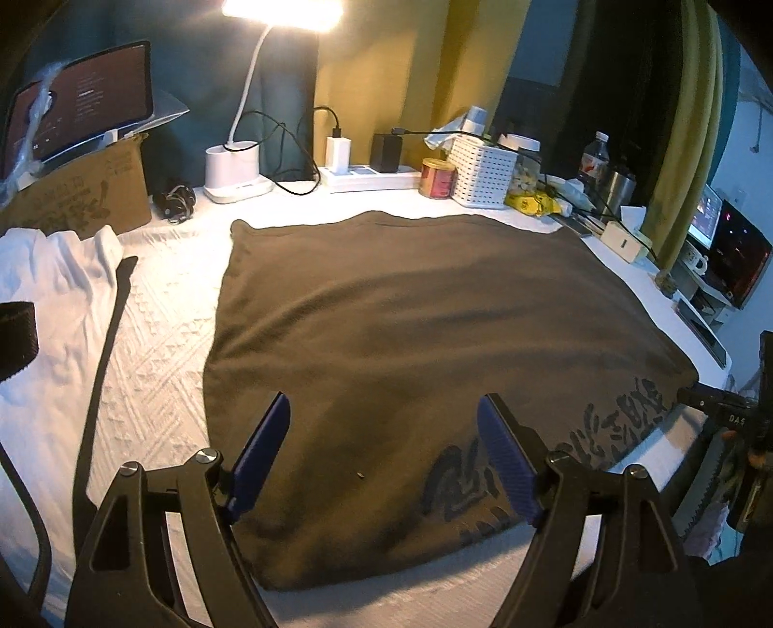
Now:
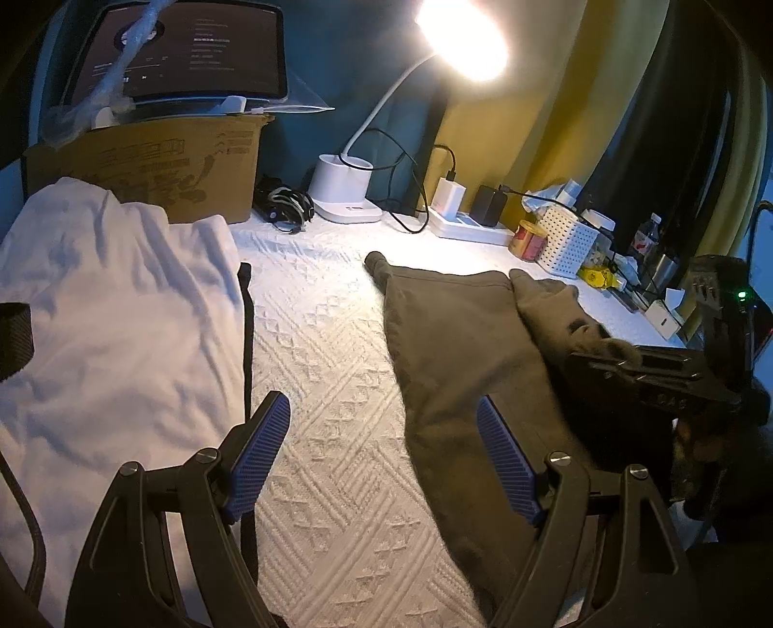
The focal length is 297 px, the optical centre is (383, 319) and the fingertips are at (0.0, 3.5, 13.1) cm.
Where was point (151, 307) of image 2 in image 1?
[63, 302]
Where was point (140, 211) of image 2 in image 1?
[58, 238]
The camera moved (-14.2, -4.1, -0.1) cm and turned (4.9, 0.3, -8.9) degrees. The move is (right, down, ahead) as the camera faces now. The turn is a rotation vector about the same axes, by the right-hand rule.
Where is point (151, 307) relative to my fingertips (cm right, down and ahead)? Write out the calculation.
Same point in image 1: (63, 302)
Lens distortion: too large to triangulate
Estimated depth ~ 15.3 cm
Right of the camera ~ -15.5 cm
Down from the camera ~ -0.8 cm
From the fingertips = (right, down, depth) - fingertips = (-15.5, -0.8, 15.3) - (0.0, 3.5, 13.1) = (-15.5, -4.3, 2.2) cm
Is that point where the fingertips would close? no
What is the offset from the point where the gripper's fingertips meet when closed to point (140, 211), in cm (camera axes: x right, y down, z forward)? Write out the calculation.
Same point in image 1: (58, 238)
Lens distortion: too large to triangulate
Estimated depth ~ 16.7 cm
Right of the camera ~ -19.7 cm
Down from the camera ~ -8.7 cm
From the fingertips = (right, down, depth) - fingertips = (-19.7, -8.7, 16.7) - (0.0, 3.5, 13.1) = (-19.7, -12.2, 3.6) cm
Is that point where the fingertips would close? no
